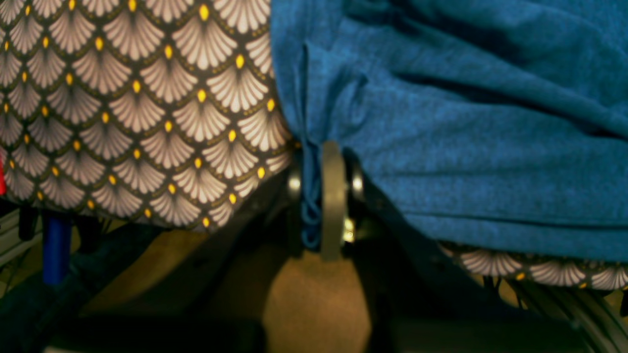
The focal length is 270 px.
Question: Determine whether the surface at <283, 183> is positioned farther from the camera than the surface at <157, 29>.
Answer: nope

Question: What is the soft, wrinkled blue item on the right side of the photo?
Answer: A piece of fabric

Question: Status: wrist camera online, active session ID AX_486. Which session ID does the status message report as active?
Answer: The active session ID is AX_486.

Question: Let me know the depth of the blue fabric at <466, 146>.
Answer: around 0.133 m

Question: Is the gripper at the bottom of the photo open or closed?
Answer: The gripper looks closed.

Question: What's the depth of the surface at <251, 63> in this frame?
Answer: around 0.139 m

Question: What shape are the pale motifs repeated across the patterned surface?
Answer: Fan or scallop shapes

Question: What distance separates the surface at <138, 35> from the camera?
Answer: around 0.139 m

